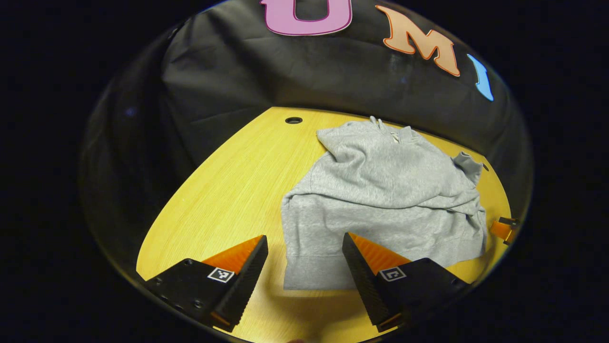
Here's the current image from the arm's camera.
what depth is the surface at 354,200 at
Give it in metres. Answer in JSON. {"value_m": 0.205}
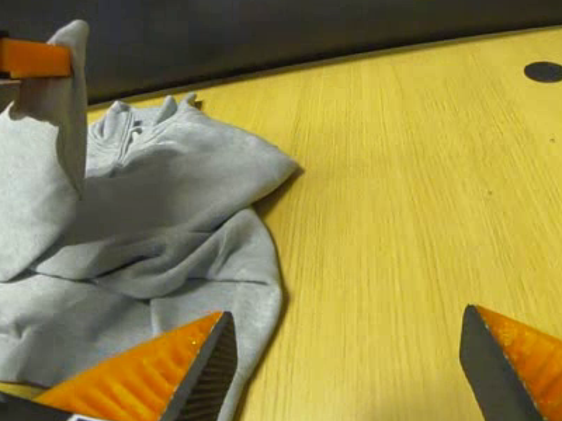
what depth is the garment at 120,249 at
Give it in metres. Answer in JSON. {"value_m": 0.379}
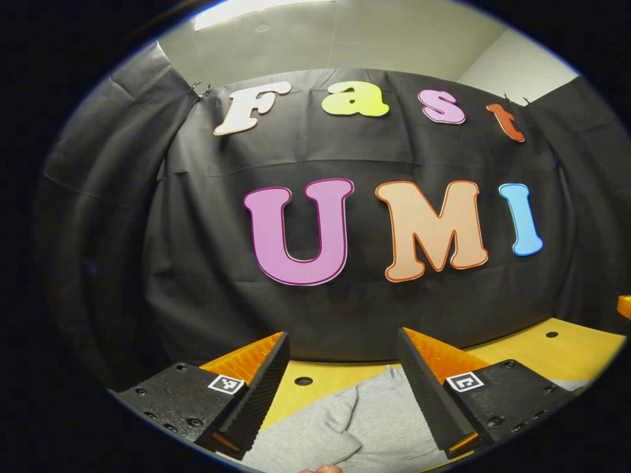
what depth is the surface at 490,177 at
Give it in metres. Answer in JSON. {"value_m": 0.489}
